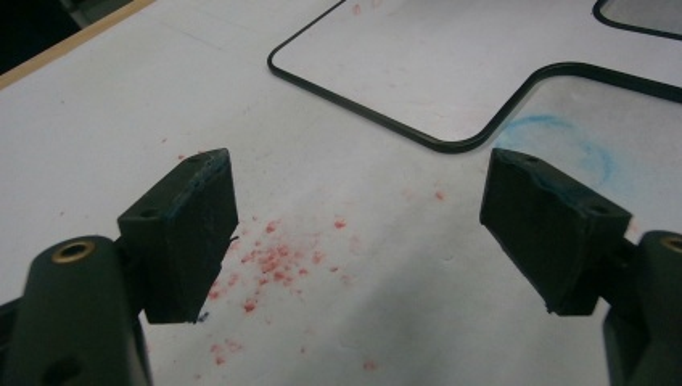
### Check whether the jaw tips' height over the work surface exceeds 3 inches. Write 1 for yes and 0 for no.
0

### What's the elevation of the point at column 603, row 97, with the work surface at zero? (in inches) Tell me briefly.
The point at column 603, row 97 is 0.0 inches above the work surface.

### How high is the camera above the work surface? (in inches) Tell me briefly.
The camera is 5.2 inches above the work surface.

